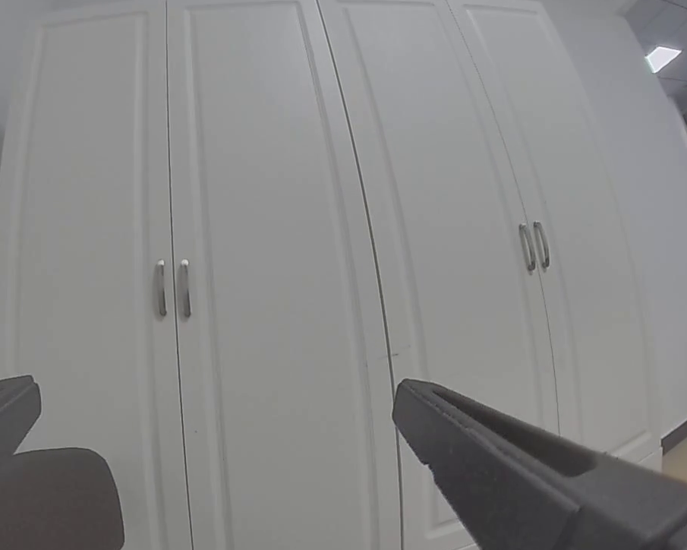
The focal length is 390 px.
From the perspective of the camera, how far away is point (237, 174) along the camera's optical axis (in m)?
0.755

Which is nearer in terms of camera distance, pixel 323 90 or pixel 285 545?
pixel 285 545

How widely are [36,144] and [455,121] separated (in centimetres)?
97.3

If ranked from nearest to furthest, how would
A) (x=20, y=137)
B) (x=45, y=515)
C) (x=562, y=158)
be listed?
(x=45, y=515) < (x=20, y=137) < (x=562, y=158)

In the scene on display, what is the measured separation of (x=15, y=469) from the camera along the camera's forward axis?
370 mm

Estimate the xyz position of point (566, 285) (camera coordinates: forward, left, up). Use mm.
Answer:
(942, -536, -40)

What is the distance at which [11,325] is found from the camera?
591 millimetres

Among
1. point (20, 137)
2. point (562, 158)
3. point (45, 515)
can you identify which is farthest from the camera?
point (562, 158)

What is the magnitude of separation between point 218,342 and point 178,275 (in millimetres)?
145

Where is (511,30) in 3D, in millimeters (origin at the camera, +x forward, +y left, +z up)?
(1036, -542, 678)

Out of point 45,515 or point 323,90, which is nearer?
point 45,515

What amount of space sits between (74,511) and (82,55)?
0.940m

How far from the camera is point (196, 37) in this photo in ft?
2.521

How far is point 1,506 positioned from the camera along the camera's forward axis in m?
0.332

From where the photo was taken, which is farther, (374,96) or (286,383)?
(374,96)

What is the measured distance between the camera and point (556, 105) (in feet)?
3.375

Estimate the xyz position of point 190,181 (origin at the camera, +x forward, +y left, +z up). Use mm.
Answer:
(726, 298, 184)

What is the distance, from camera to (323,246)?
2.576 feet

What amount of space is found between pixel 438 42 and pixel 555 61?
410mm

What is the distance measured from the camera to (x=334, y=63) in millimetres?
854

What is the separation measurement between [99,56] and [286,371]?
817 millimetres

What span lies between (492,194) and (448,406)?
908mm

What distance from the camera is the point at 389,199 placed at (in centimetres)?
83.9
